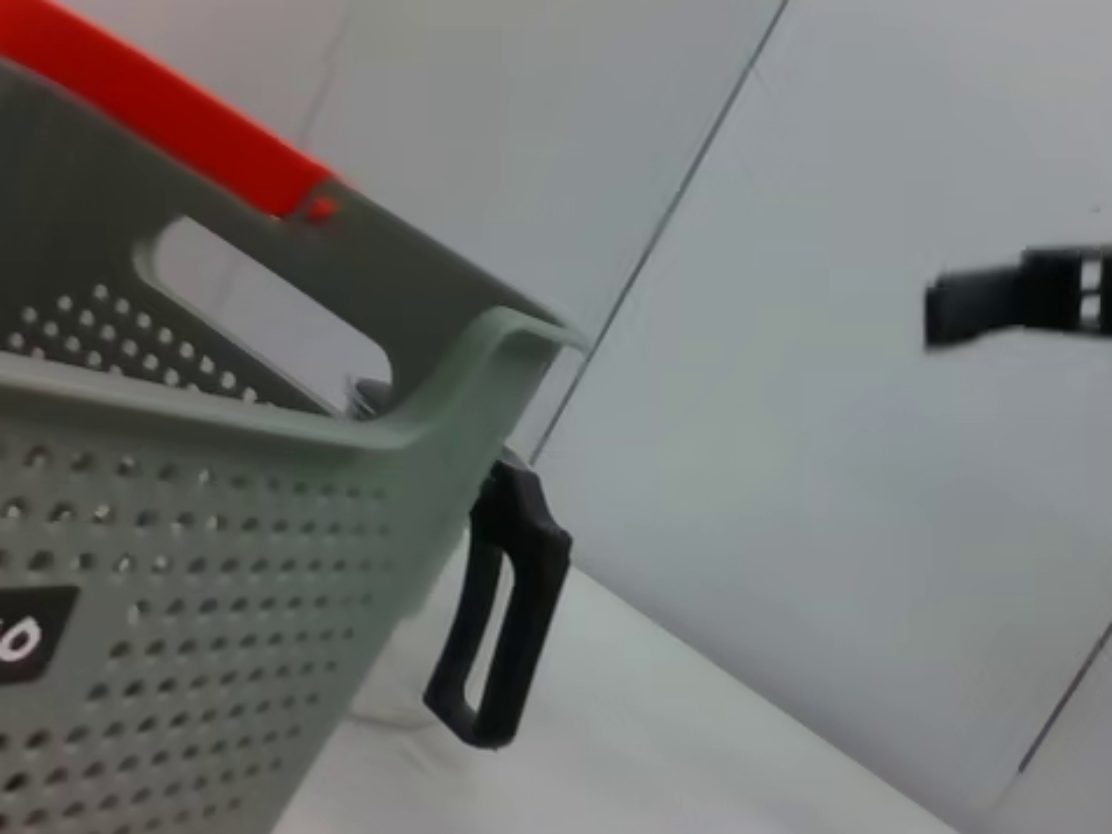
What's the z-distance of the black handle located at <515, 522> from the camera?
54.8 centimetres
Measure longest side of the black handle located at <515, 522>.
10.9 centimetres
